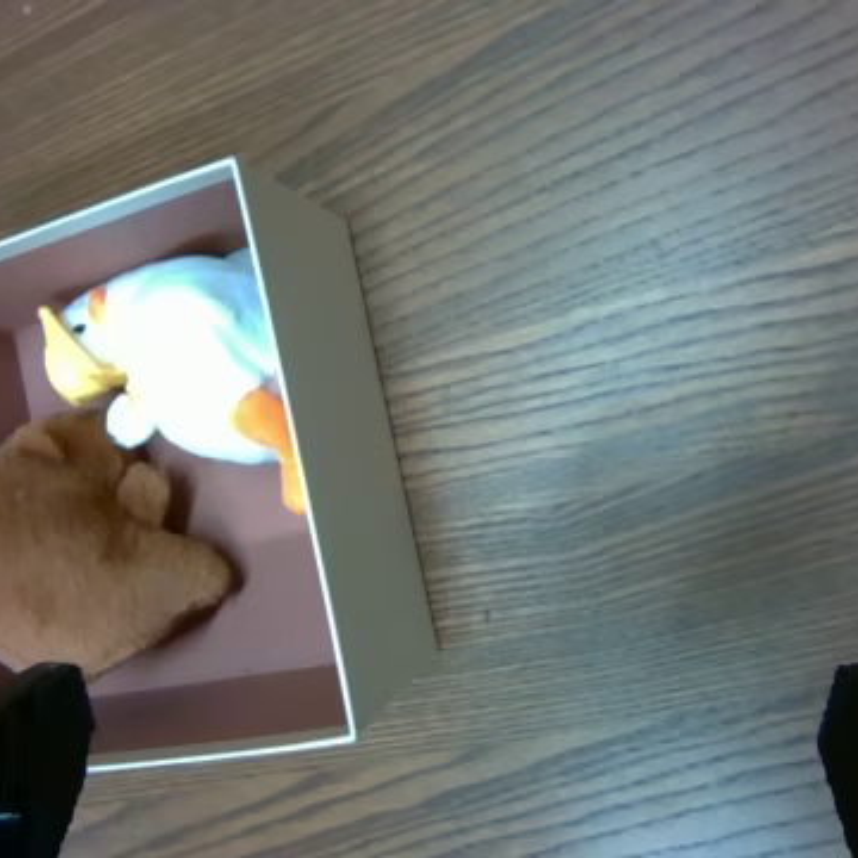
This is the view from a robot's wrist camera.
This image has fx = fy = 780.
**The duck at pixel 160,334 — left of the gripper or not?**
yes

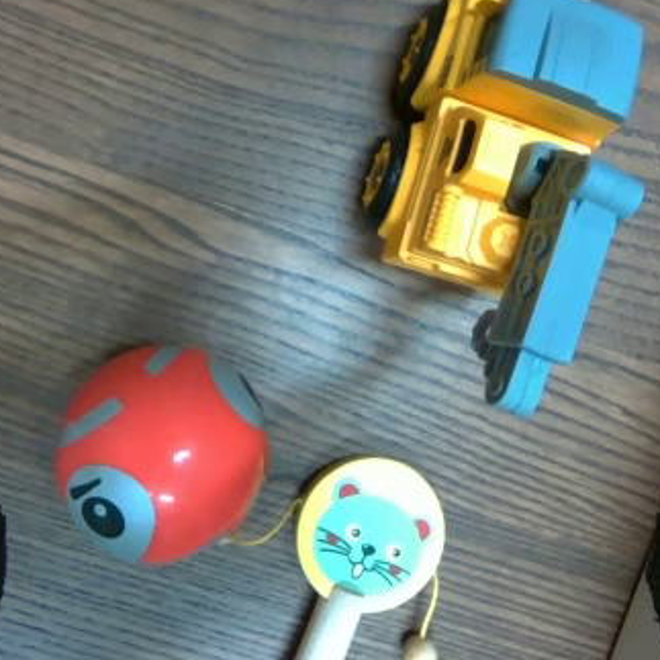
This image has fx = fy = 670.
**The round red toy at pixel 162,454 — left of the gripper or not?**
yes

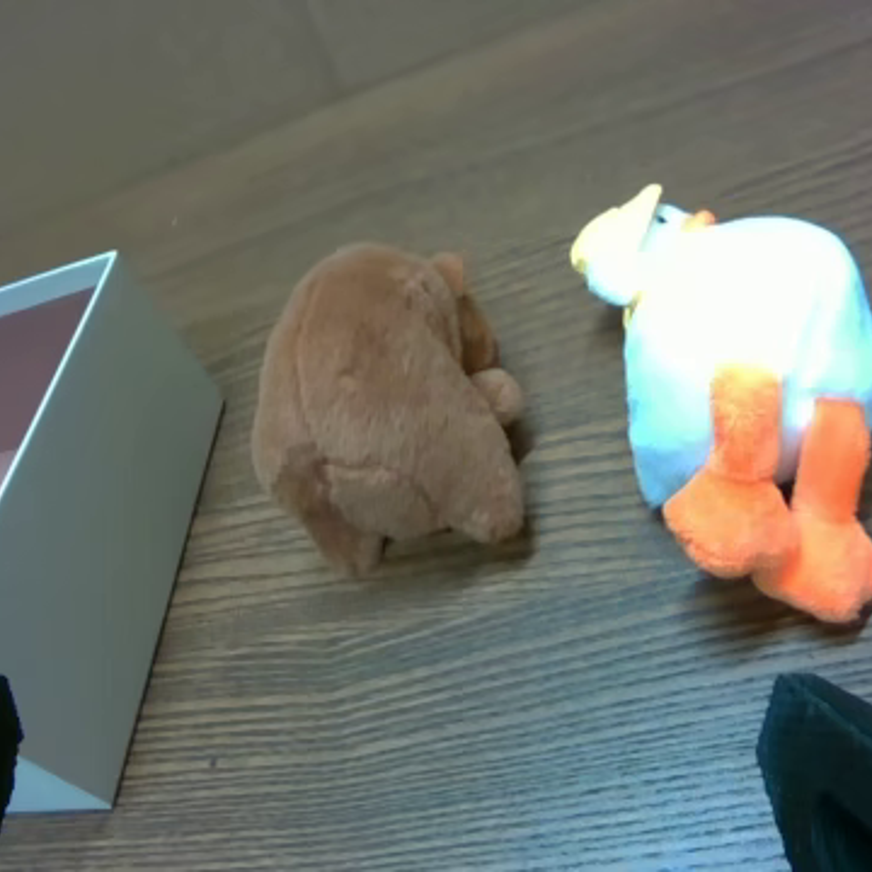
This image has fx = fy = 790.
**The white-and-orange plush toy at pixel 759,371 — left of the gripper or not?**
no

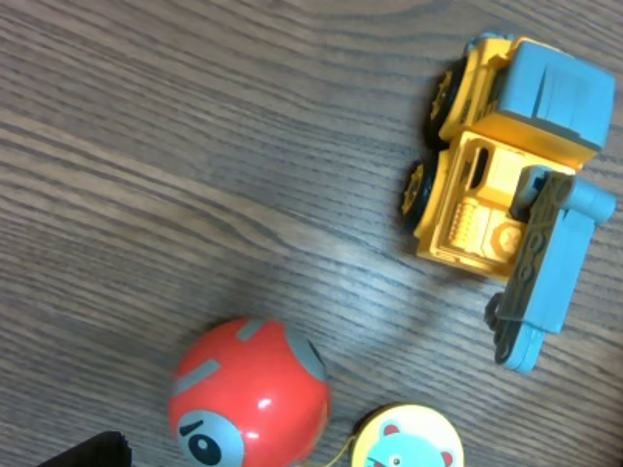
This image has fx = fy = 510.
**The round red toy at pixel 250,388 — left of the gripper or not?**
yes

